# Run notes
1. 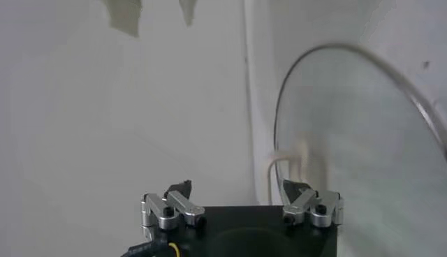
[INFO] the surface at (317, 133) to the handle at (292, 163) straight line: 9.2 centimetres
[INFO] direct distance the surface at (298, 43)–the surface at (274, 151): 19.6 centimetres
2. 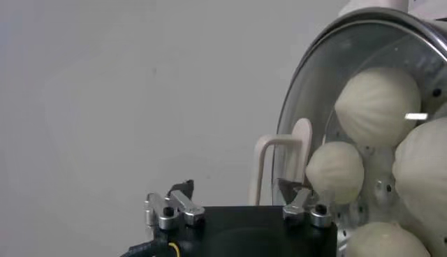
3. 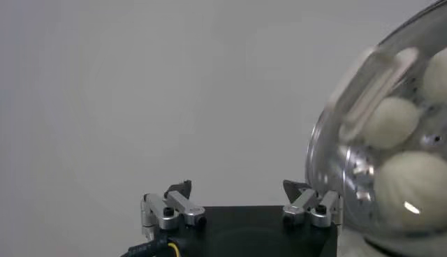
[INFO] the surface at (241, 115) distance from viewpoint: 56.9 centimetres
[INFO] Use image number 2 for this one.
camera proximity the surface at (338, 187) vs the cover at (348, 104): the cover at (348, 104)
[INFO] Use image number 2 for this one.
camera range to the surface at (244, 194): 52.4 centimetres
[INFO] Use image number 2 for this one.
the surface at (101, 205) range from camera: 51.3 centimetres
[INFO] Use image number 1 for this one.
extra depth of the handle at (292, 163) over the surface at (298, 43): 6.0 centimetres
